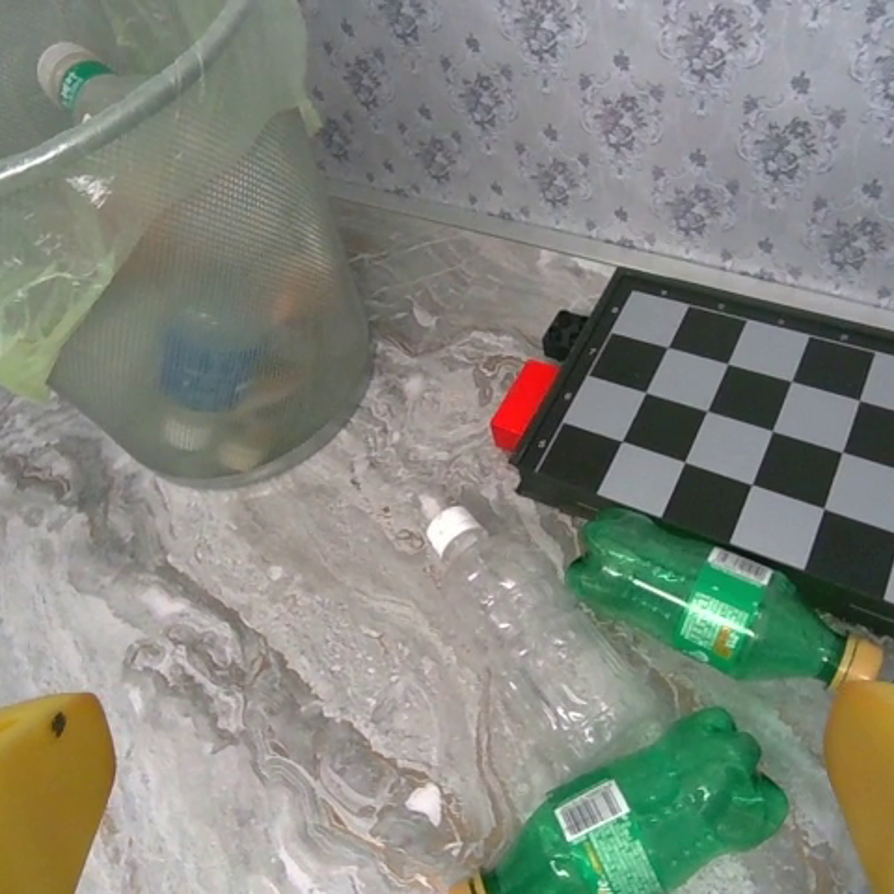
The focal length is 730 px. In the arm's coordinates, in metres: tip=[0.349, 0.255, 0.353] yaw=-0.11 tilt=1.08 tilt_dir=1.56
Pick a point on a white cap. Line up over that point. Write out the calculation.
White cap: pixel (453, 531)
Spot straight below the gripper: below the picture
Gap right in the picture: about -0.057 m
Gap up in the picture: about 0.186 m
Picture right, in the arm's axes = (cos(yaw), sin(yaw)) = (cos(-0.11), sin(-0.11)) = (0.994, -0.110)
Picture up, in the arm's axes = (-sin(yaw), cos(yaw)) = (0.110, 0.994)
Move = gap right * picture right + gap up * picture up = -0.057 * (0.994, -0.110) + 0.186 * (0.110, 0.994) = (-0.036, 0.191) m
New position = tip + move = (0.349, 0.255) + (-0.036, 0.191) = (0.313, 0.446) m
Length of the move = sqrt((-0.036)^2 + 0.191^2) = 0.194 m
Lined up already (within 0.02 m)? 0.194 >= 0.02, so no
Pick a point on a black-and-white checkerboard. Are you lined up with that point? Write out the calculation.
Black-and-white checkerboard: pixel (794, 436)
Spot straight below the gripper: below the picture
Gap right in the picture: about 0.148 m
Gap up in the picture: about 0.229 m
Picture right, in the arm's axes = (cos(yaw), sin(yaw)) = (cos(-0.11), sin(-0.11)) = (0.994, -0.110)
Picture up, in the arm's axes = (-sin(yaw), cos(yaw)) = (0.110, 0.994)
Move = gap right * picture right + gap up * picture up = 0.148 * (0.994, -0.110) + 0.229 * (0.110, 0.994) = (0.172, 0.211) m
New position = tip + move = (0.349, 0.255) + (0.172, 0.211) = (0.521, 0.466) m
Length of the move = sqrt(0.172^2 + 0.211^2) = 0.272 m
Lined up (within 0.02 m)? 0.272 >= 0.02, so no
